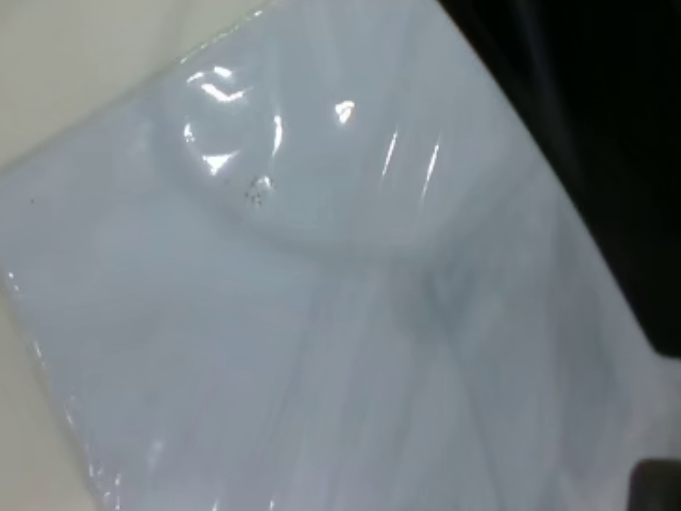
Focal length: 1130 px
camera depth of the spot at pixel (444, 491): 30.8 centimetres
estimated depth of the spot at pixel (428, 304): 32.6 centimetres
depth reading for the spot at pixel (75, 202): 36.1 centimetres
